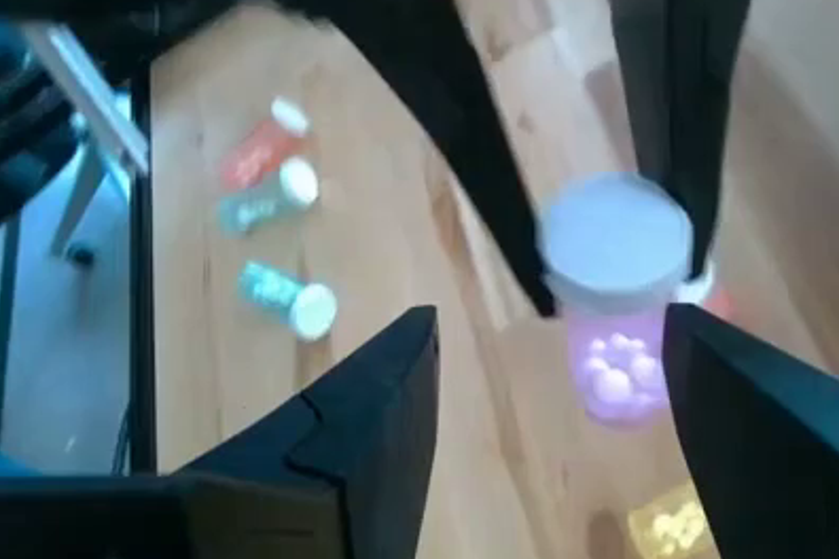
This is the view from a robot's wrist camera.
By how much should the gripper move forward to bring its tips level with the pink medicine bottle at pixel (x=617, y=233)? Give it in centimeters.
1.6 centimeters
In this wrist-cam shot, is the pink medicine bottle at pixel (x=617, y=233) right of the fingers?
yes
